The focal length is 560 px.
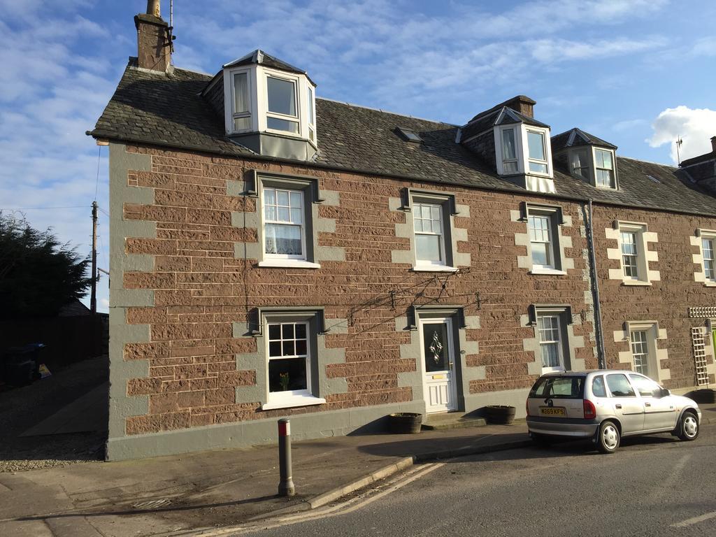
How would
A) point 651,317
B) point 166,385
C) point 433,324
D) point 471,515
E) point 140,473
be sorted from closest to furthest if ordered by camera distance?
point 471,515 < point 140,473 < point 166,385 < point 433,324 < point 651,317

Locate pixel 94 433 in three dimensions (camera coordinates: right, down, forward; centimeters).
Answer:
(-577, 360, 1229)

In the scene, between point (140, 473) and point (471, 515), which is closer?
point (471, 515)

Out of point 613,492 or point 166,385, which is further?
point 166,385

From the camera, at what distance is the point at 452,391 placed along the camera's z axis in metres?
14.5

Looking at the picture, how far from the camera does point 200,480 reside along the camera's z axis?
28.2ft

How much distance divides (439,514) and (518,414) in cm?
925

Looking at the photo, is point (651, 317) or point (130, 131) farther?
point (651, 317)

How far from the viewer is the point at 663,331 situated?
1864 centimetres

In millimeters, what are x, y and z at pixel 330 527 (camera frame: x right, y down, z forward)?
(-306, 2866, 6219)

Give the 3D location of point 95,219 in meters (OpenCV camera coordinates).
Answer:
(-14.28, -2.68, 30.58)

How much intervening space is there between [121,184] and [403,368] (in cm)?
750

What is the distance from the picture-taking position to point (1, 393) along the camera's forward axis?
18203 millimetres

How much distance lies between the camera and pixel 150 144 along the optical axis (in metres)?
11.4

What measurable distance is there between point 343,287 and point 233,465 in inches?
194

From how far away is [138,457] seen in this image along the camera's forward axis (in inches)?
406

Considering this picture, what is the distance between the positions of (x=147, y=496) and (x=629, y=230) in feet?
56.0

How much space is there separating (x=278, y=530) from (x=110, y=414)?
546 centimetres

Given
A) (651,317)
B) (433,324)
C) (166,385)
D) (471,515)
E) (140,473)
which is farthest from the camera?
(651,317)

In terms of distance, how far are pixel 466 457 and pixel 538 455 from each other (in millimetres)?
1304

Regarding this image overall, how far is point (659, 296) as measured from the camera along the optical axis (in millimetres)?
18844

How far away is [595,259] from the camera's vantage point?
17.5m

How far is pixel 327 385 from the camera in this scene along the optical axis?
1252cm
